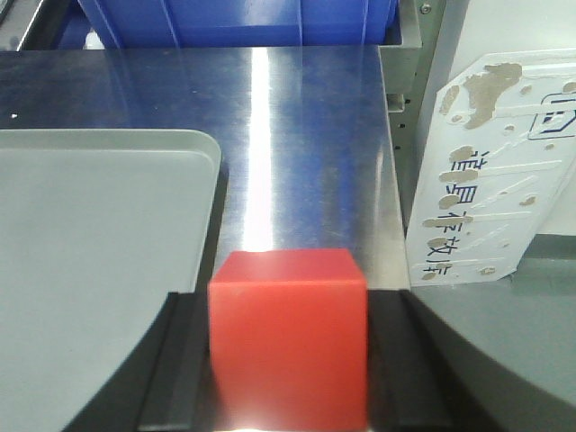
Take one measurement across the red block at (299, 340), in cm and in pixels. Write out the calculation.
Physical size ≈ 3.3 cm
Edges: (210, 340), (367, 340)
Size in the image = 367 − 210 = 157 px
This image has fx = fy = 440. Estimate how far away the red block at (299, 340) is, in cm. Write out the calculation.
Distance from the camera = focal length × physical size / size in the image = 440 × 3.3 / 157 = 9.2 cm
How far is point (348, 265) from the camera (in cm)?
10.4
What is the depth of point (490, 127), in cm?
77.4
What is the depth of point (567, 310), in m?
1.06
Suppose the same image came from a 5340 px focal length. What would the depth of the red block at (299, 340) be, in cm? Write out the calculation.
Distance from the camera = focal length × physical size / size in the image = 5340 × 3.3 / 157 = 112.2 cm
